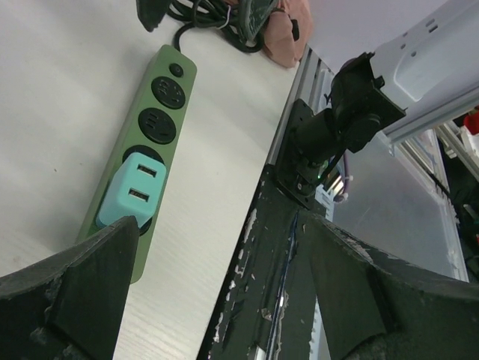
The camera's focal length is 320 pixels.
- As seen from the wrist camera, should the teal boxy USB plug at (x=135, y=187) be pushed left or right so that it lines up with the gripper?
= right
- To end up at the green plastic power strip at (x=162, y=97), does the teal boxy USB plug at (x=135, y=187) have to move farther from the camera or closer to it?
= farther
- In this image, should the gripper shift left or right to widen the gap between itself and the green plastic power strip at (x=162, y=97)?
= right
- Down or up: in the picture, where is the teal boxy USB plug at (x=135, y=187) compared with the green plastic power strip at (x=162, y=97)?
= down
